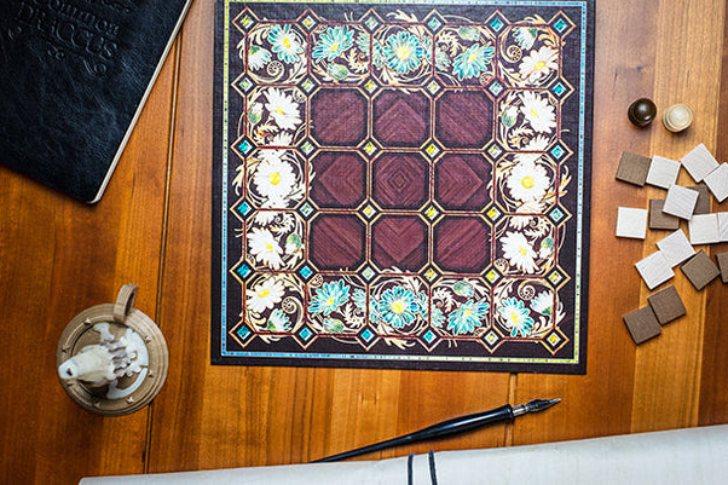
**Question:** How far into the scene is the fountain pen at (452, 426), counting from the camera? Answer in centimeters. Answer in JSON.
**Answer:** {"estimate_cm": 50.7}

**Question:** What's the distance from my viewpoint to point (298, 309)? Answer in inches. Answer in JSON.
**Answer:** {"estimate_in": 20.4}

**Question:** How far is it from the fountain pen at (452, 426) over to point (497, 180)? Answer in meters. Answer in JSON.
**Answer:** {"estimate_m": 0.167}

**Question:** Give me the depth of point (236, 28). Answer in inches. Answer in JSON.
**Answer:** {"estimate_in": 20.4}

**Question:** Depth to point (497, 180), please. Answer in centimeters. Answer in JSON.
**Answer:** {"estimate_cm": 51.3}

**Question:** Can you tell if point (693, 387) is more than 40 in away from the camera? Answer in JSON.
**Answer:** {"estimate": false}

